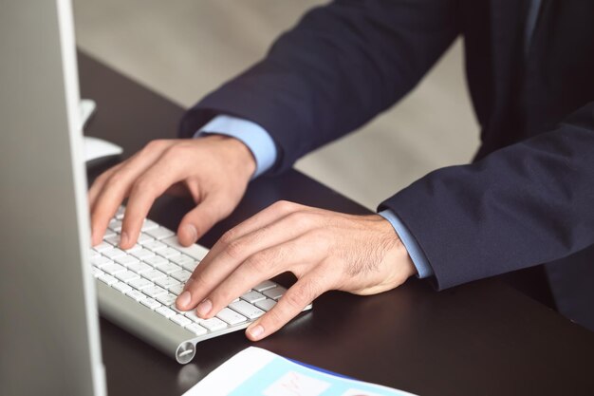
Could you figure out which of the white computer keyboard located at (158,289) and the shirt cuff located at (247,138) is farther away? The shirt cuff.
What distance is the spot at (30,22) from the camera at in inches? 32.4 inches.
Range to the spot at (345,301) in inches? 45.2 inches.
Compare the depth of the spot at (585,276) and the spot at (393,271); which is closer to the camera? The spot at (393,271).
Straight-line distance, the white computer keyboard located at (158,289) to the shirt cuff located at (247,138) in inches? 11.6 inches.
